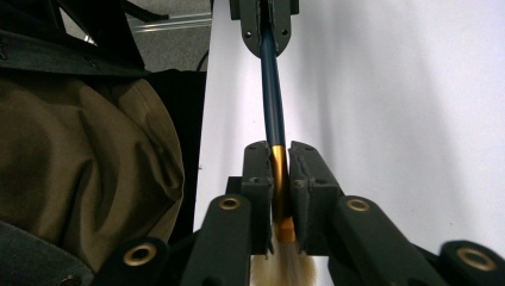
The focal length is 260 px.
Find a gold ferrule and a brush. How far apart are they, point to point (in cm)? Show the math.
Gold ferrule: at (281, 211), depth ~ 8.8 cm
Brush: at (282, 268), depth ~ 8.4 cm
Offset across the image ~ 1.8 cm
Depth offset = 8.8 - 8.4 = 0.4 cm
Total distance = sqrt(offset across the image**2 + depth offset**2) = sqrt(1.8**2 + 0.4**2) = 1.8 cm
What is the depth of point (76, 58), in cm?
32.4
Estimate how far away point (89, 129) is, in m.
0.298
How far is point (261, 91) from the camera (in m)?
0.238
